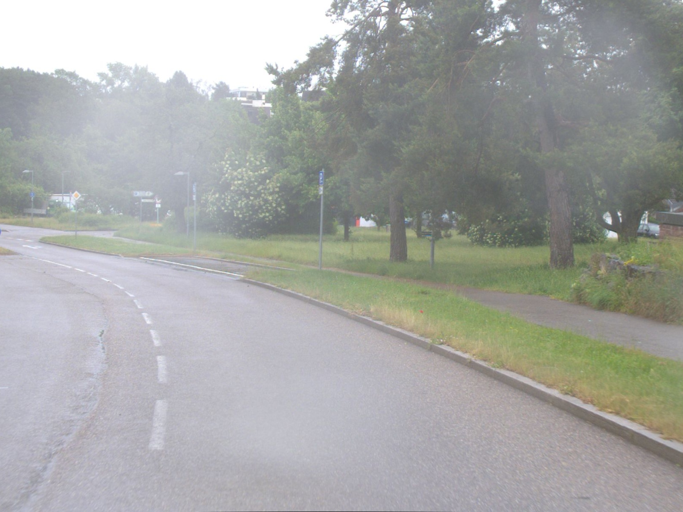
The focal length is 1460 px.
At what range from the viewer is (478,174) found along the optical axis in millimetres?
43397

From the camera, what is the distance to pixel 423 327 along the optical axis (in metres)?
20.1

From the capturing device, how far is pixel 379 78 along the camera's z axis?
161 ft

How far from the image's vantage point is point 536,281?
108 ft

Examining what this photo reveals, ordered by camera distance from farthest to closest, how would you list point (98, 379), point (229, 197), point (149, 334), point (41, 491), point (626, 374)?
point (229, 197) → point (149, 334) → point (98, 379) → point (626, 374) → point (41, 491)

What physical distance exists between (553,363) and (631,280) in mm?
11136

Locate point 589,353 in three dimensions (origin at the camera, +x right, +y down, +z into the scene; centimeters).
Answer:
(276, 107, 1634)

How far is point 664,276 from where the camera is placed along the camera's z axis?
2394cm

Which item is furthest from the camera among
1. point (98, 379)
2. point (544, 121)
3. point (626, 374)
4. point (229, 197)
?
point (229, 197)

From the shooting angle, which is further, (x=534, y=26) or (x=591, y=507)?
(x=534, y=26)

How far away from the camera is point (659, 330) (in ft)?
68.9

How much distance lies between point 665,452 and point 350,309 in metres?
15.8

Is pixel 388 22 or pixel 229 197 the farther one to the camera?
pixel 229 197

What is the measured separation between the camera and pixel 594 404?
1213 centimetres

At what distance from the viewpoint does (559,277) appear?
108ft

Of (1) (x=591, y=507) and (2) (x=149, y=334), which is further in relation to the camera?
(2) (x=149, y=334)

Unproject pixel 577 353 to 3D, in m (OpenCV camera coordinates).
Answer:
(2.52, 1.04, 15.65)

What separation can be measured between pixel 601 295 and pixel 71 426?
1576cm

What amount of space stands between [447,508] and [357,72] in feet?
139

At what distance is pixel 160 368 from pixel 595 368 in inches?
195

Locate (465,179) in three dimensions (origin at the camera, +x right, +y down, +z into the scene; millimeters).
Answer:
(3687, -2252, 43491)

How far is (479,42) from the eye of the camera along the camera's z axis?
42.3m

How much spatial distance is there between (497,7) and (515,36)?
230 centimetres
